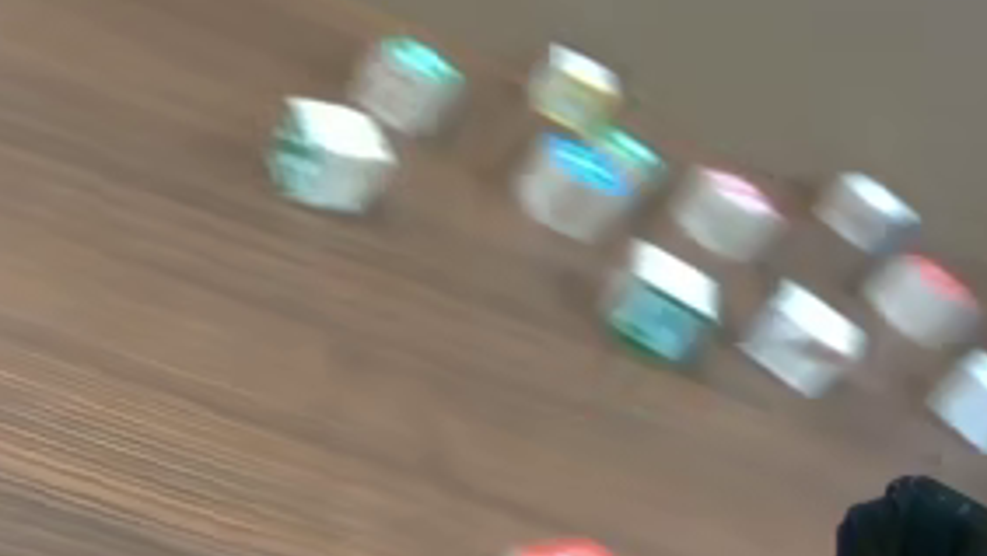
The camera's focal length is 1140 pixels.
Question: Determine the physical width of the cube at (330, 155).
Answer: That'd be about 4.8 centimeters.

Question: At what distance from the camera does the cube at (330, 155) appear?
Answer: 42.4 centimeters.

